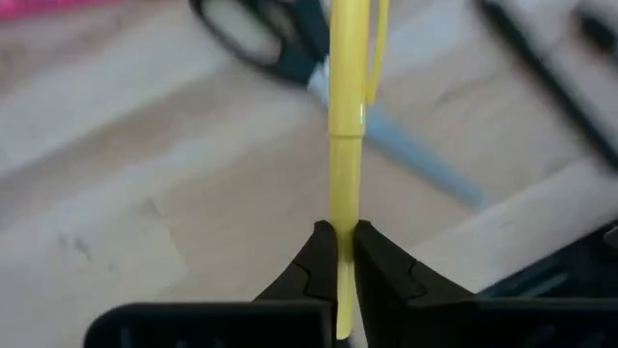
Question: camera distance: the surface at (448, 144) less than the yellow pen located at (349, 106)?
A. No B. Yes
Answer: A

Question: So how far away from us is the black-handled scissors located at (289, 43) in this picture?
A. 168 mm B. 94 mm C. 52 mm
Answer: A

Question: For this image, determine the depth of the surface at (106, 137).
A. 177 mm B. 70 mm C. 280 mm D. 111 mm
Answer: A

